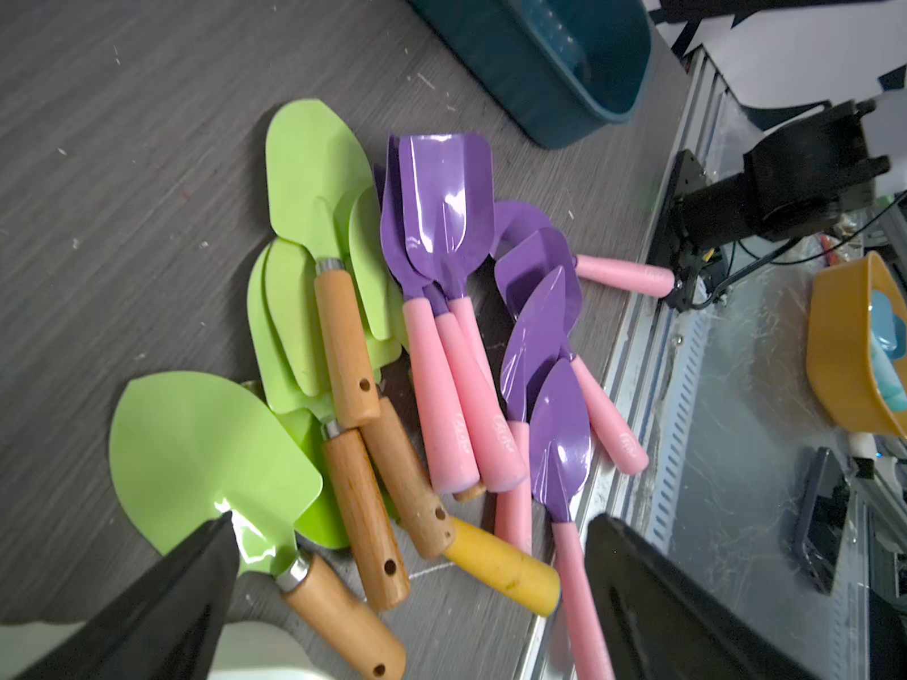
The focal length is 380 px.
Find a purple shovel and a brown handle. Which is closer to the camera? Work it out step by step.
Purple shovel: at (559, 421), depth ≈ 28.8 cm
Brown handle: at (377, 556), depth ≈ 17.9 cm
Compare the depths: 17.9 < 28.8
Closer to the camera: brown handle
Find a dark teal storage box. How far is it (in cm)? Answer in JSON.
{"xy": [562, 97], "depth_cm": 28.9}
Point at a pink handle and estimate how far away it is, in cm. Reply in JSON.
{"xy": [453, 468], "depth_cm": 19.0}
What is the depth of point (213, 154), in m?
0.210
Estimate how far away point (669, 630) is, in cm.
6.9
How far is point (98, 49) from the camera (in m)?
0.192
